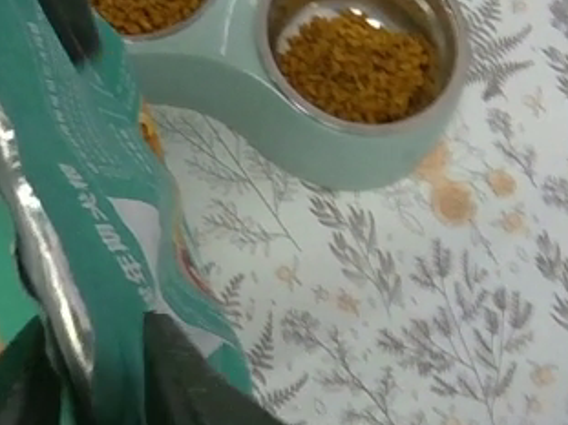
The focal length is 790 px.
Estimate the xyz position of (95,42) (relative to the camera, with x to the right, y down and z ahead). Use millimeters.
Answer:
(-33, -30, 136)

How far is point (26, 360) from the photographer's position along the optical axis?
0.111 meters

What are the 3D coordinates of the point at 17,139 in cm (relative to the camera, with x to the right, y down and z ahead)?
(-4.2, -1.2, 12.0)

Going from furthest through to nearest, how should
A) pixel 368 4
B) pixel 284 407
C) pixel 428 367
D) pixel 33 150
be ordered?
1. pixel 368 4
2. pixel 428 367
3. pixel 284 407
4. pixel 33 150

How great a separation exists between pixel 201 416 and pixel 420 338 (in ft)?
1.440

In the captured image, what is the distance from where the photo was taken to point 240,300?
49.5cm

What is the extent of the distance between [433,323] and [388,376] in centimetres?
4.6

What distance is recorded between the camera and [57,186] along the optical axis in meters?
0.124

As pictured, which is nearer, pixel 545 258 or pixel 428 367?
pixel 428 367

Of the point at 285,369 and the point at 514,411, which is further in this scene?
the point at 514,411

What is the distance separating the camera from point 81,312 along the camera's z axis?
0.118m

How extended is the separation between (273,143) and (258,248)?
0.068 meters

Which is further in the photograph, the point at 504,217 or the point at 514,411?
the point at 504,217

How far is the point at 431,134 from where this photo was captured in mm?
512

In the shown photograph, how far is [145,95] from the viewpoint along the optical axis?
1.658 ft

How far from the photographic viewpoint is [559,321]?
1.798 ft

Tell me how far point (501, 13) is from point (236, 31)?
0.708 ft

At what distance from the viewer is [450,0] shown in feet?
1.735

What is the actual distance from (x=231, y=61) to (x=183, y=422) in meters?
0.405

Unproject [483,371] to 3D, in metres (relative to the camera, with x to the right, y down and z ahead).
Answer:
(0.119, 0.099, 0.524)

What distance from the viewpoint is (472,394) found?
1.699 feet

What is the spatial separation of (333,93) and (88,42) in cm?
40.0

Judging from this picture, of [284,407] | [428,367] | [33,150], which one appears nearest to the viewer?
[33,150]
